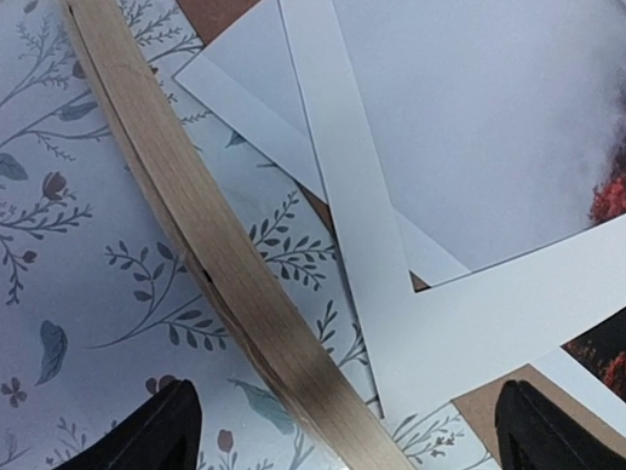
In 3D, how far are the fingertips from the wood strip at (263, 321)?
The wood strip at (263, 321) lies roughly 4.4 cm from the fingertips.
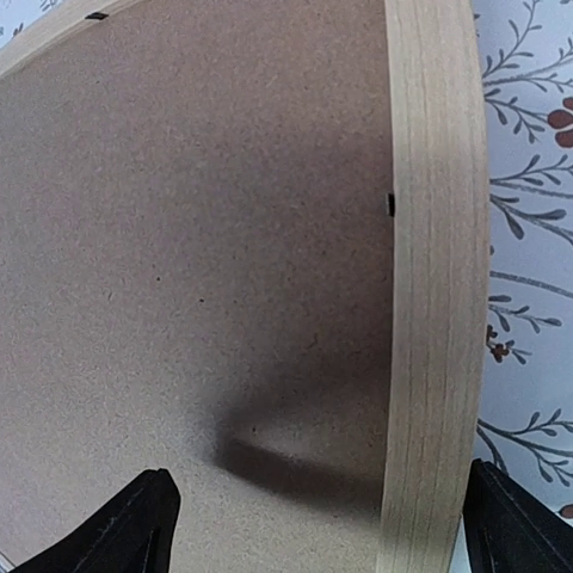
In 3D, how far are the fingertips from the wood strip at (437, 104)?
The wood strip at (437, 104) lies roughly 9.8 cm from the fingertips.
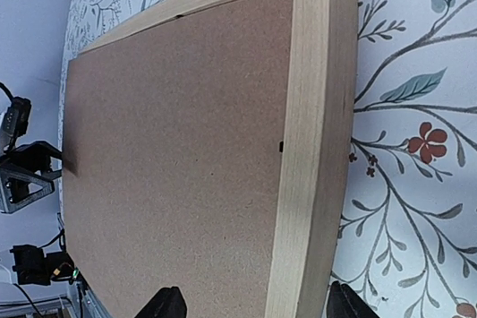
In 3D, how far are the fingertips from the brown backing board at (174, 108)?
The brown backing board at (174, 108) lies roughly 14.1 cm from the fingertips.
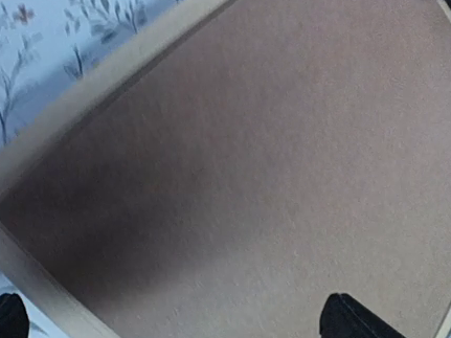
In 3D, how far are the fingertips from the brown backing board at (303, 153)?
The brown backing board at (303, 153) lies roughly 13.6 cm from the fingertips.
